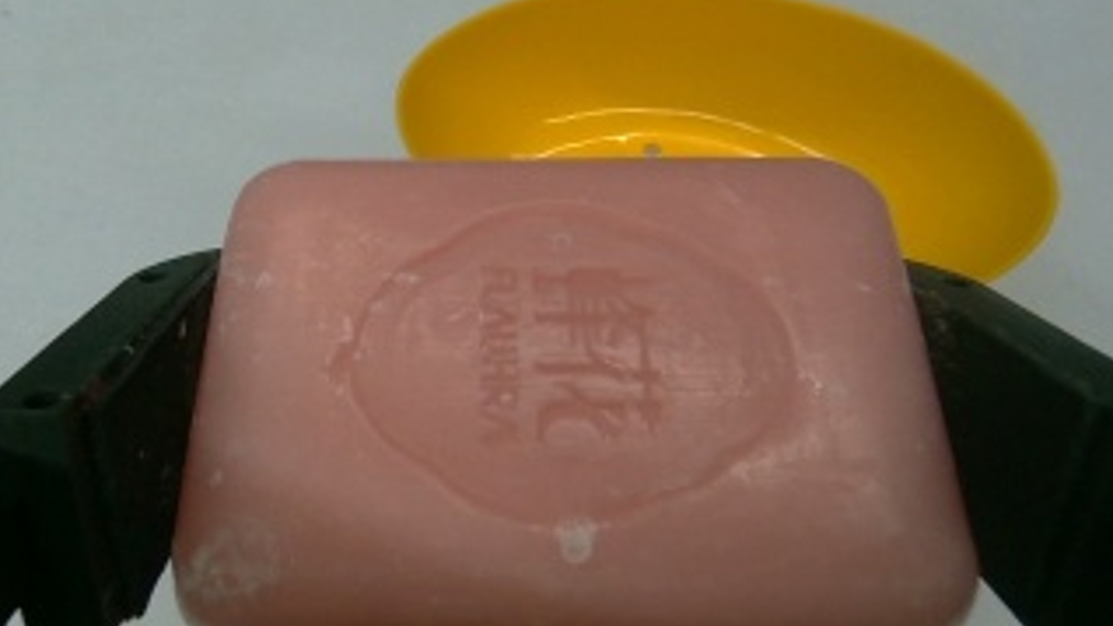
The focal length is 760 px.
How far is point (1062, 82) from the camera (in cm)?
20.8
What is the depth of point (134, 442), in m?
0.07
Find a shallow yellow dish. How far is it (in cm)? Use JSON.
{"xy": [645, 68], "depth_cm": 17.9}
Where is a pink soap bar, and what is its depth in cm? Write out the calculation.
Pixel: (568, 428)
Opposite edges: (201, 403), (936, 403)
Apparent size = 936 - 201 = 735 px
Real size ≈ 7.3 cm
Distance = focal length × real size / apparent size = 760 × 7.3 / 735 = 7.5 cm
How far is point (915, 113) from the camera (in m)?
0.16
